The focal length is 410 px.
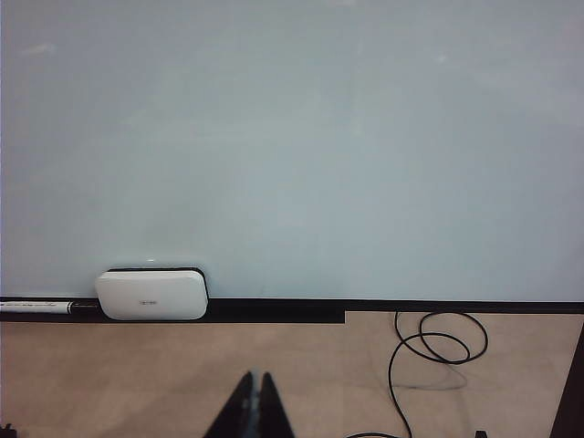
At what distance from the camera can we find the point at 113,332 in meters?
1.537

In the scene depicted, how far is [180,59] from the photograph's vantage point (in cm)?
39.5

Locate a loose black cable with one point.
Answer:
(429,350)

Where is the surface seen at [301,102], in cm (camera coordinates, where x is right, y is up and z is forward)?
(0.4, 11.2, 40.2)

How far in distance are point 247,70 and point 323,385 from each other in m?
1.072

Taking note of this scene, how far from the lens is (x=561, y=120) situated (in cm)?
38.8

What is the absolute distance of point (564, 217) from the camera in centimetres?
43.0

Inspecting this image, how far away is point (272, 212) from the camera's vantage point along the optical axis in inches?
18.00

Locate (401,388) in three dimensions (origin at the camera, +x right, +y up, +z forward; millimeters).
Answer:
(303, -498, 1216)

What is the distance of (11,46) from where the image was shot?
403 mm

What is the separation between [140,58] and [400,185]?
284 millimetres

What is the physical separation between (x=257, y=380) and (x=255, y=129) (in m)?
1.048

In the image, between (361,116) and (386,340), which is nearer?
(361,116)

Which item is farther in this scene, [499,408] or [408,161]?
[499,408]

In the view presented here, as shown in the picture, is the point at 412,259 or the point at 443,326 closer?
the point at 412,259

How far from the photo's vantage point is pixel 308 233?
1.524ft

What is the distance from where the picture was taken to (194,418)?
117.6 cm

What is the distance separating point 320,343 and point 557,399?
0.691m
